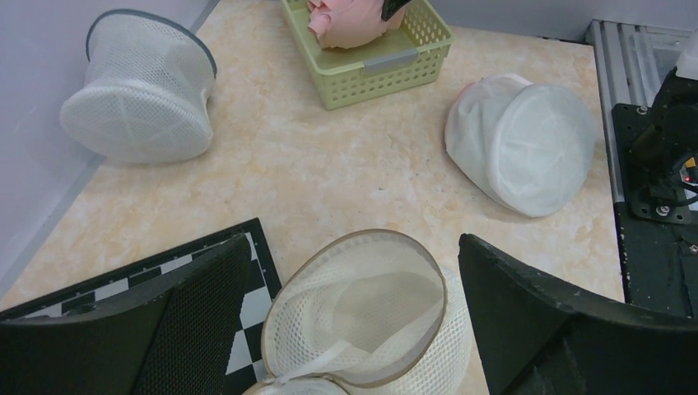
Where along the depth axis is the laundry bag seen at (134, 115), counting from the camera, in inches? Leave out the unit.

15.5

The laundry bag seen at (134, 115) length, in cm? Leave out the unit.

18.6

